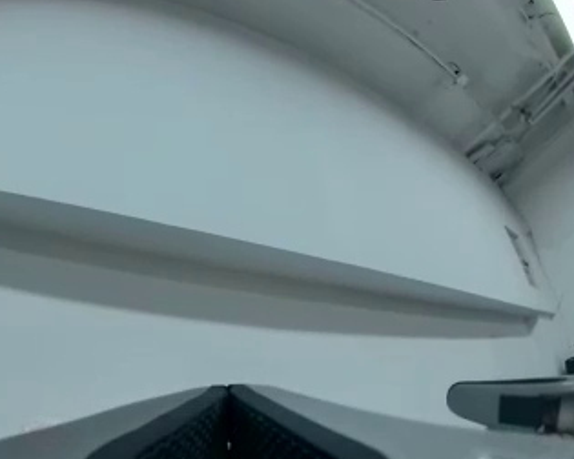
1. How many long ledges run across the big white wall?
One
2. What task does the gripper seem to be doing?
No clear task can be seen, as the gripper is just facing a mostly bare white wall with nothing visible in its grasp.
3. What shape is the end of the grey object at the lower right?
Its left end is rounded.
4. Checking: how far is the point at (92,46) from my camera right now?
roughly 70 centimeters
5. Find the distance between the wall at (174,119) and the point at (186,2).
roughly 121 centimeters
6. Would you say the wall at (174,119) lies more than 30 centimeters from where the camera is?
yes
